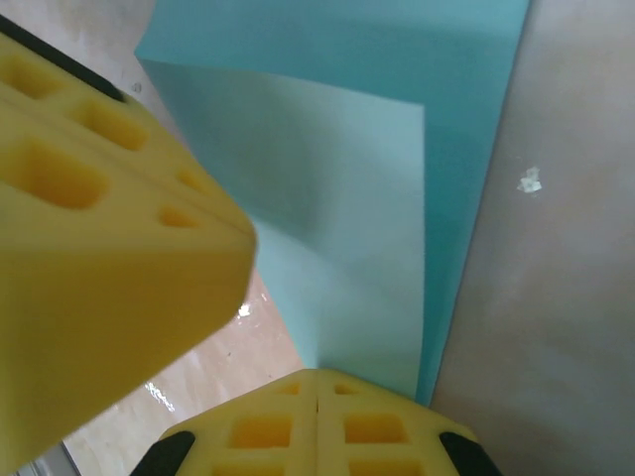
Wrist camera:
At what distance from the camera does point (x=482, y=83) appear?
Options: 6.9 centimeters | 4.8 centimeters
6.9 centimeters
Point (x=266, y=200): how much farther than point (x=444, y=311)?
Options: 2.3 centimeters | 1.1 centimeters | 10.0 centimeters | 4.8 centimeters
2.3 centimeters
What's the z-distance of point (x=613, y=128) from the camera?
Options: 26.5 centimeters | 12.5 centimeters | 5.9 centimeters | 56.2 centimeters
5.9 centimeters
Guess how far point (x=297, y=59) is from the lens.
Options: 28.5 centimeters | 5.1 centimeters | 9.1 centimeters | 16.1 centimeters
9.1 centimeters
